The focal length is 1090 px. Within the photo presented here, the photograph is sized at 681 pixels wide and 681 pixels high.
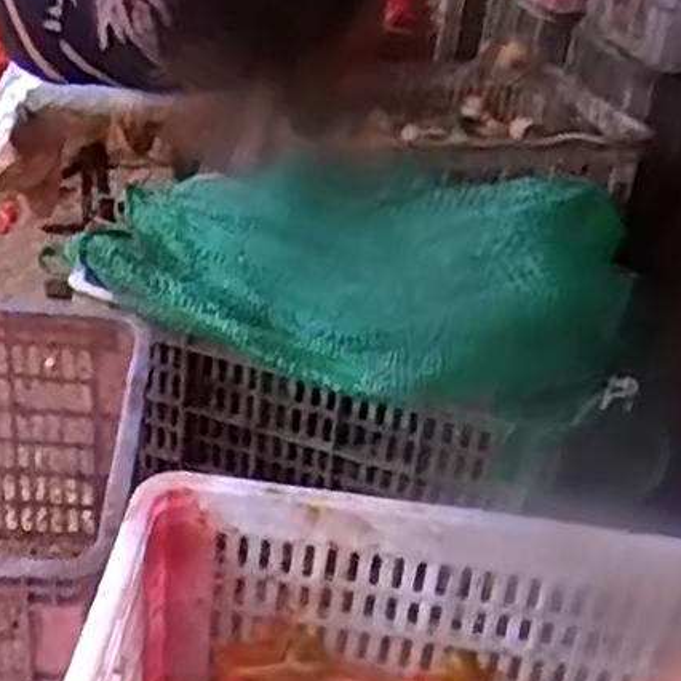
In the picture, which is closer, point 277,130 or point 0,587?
point 0,587

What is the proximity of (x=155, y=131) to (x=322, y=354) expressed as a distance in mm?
778

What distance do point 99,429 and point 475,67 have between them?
101.2cm

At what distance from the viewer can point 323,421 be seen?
1062 millimetres

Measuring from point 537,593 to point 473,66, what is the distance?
3.795 feet

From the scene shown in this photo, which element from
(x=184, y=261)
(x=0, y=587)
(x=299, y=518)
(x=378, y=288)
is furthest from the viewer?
(x=184, y=261)

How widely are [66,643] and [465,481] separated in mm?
427

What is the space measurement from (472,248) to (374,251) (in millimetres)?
104

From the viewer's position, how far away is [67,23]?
56.15 inches

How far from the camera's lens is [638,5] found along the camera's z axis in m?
2.005

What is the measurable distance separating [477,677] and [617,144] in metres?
0.936

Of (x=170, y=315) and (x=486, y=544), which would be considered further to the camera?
(x=170, y=315)

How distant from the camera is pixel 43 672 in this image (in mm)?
755

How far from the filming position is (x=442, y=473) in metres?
1.045

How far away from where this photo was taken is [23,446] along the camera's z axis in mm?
1072

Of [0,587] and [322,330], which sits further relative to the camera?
[322,330]

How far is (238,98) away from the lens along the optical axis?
158.1 centimetres

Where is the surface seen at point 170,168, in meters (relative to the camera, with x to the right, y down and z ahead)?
(-0.272, -0.274, 1.714)

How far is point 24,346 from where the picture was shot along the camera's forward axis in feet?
3.340

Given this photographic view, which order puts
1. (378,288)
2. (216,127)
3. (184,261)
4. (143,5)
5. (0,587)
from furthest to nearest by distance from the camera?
(216,127) → (143,5) → (184,261) → (378,288) → (0,587)

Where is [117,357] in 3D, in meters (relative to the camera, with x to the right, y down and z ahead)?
(-0.214, 0.016, 1.025)

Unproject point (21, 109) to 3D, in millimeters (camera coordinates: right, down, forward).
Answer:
(-432, -314, 1439)

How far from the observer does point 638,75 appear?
1859mm
